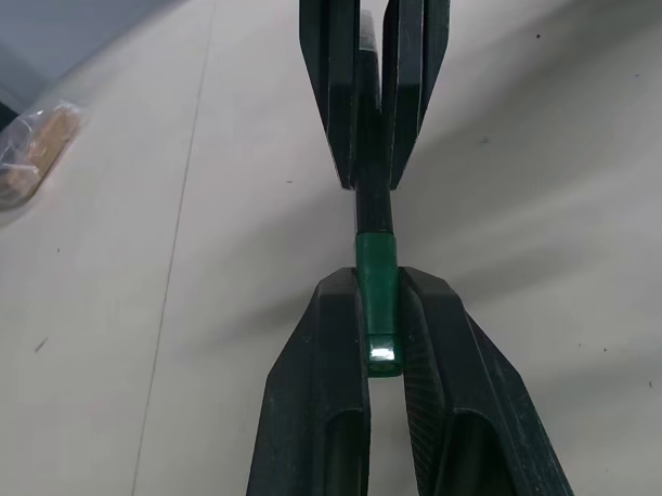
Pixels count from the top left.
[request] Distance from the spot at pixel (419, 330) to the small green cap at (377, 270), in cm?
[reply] ~2.4 cm.
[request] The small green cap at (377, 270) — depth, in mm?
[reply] ~96 mm.
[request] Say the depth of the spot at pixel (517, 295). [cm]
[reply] ~15.9 cm.
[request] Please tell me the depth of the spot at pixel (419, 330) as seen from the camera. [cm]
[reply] ~7.4 cm.
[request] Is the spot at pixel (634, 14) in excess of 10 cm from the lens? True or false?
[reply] True.
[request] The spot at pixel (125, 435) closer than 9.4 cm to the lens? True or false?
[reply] False.
